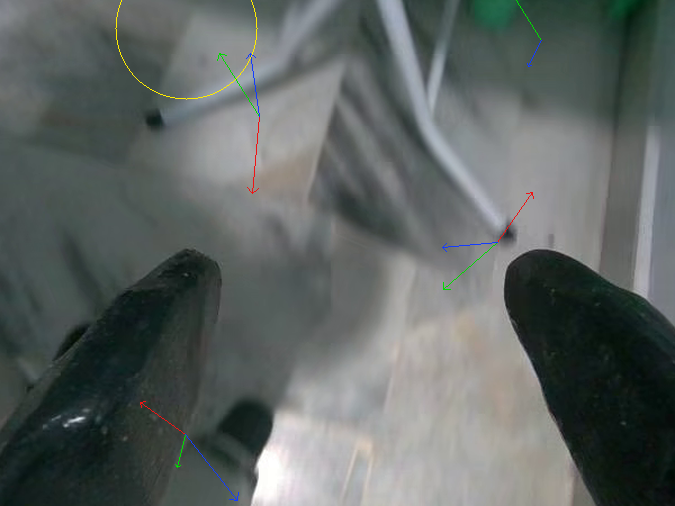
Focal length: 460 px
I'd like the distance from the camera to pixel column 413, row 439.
Roughly 645 millimeters.
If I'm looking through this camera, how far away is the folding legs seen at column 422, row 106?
It's 592 millimeters away.
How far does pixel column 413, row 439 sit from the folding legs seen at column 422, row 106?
Looks like 452 millimeters.
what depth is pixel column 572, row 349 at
77 millimeters from the camera.
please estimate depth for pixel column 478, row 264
It's roughly 725 millimeters from the lens.
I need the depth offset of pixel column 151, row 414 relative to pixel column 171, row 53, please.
About -745 millimeters.
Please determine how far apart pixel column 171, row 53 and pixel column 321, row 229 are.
432 millimeters or so.
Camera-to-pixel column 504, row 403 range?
673 millimeters.
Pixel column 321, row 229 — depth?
It's roughly 710 millimeters from the lens.
